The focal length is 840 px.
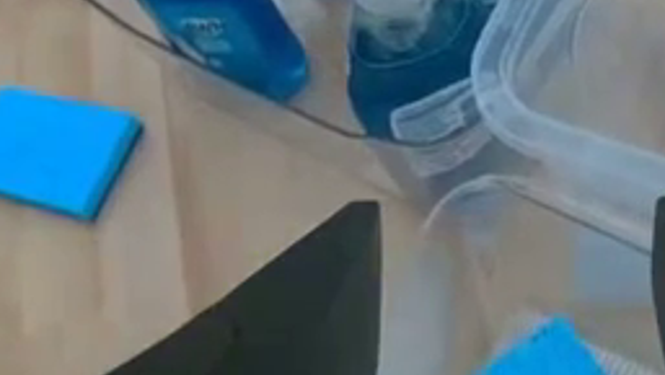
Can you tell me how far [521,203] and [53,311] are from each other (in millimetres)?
254

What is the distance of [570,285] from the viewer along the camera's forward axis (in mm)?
387

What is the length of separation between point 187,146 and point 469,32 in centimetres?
21.8

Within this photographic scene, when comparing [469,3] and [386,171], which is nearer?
[469,3]

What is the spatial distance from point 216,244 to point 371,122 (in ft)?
0.47

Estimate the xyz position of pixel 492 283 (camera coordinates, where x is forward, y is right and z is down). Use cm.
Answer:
(40.0, 7.7, 4.5)

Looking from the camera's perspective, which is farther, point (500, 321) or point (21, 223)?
point (21, 223)

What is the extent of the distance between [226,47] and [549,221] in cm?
18.5

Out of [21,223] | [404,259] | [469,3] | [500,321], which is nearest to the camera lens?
[469,3]

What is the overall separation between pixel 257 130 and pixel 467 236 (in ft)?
0.46

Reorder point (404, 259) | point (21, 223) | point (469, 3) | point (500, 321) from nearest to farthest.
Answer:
point (469, 3) → point (500, 321) → point (404, 259) → point (21, 223)

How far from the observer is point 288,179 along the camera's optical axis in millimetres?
464

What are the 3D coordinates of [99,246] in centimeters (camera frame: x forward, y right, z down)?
(48.5, -12.4, 3.1)

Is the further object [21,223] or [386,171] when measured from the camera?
[21,223]

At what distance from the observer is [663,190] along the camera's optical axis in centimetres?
24.2

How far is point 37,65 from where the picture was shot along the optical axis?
565 mm

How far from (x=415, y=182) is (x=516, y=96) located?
0.539 feet

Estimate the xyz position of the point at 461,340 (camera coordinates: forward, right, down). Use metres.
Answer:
(0.394, 0.061, 0.070)

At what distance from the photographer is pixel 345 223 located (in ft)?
0.32

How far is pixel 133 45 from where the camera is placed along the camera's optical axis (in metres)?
0.55

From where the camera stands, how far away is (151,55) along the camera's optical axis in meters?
0.54

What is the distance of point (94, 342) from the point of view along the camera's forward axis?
1.508 feet

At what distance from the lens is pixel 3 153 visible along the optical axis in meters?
0.52
